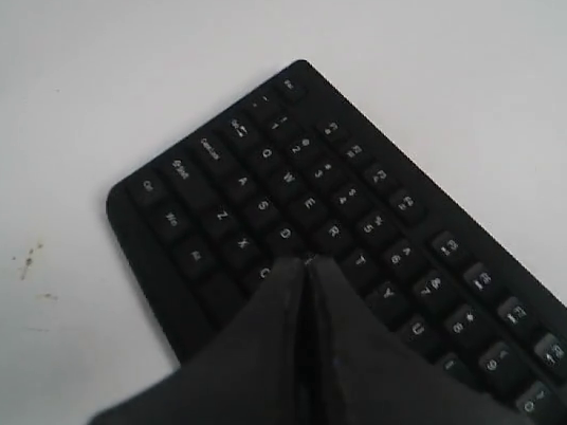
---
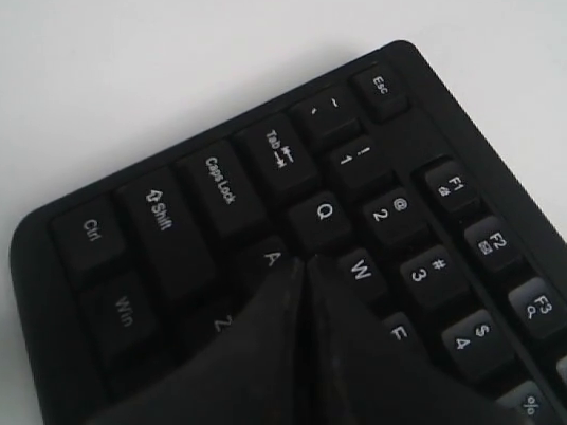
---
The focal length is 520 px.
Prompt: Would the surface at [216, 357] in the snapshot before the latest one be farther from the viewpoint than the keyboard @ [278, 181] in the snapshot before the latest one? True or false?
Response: False.

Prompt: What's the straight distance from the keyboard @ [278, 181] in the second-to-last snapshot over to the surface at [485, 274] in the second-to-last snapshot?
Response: approx 0.105 m

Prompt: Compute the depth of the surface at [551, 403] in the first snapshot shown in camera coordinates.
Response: That's 0.205 m.

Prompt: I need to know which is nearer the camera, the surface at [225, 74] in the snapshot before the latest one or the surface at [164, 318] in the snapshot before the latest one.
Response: The surface at [164, 318] in the snapshot before the latest one, I think.

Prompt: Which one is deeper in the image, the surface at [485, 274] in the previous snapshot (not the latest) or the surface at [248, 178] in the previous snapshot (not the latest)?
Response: The surface at [248, 178] in the previous snapshot (not the latest) sits farther back.

